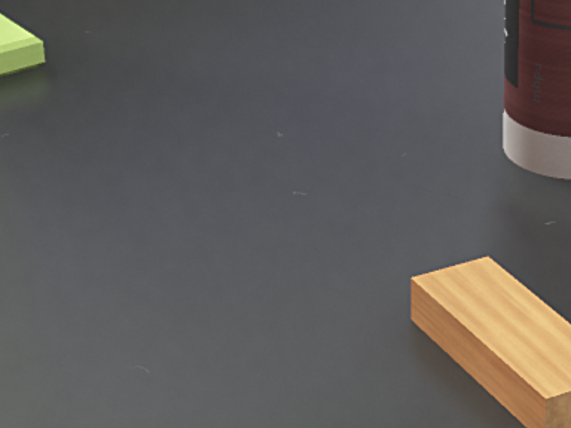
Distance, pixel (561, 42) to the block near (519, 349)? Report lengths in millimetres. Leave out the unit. 133
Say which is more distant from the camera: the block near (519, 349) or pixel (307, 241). pixel (307, 241)
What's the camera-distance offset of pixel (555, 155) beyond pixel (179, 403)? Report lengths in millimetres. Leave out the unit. 105
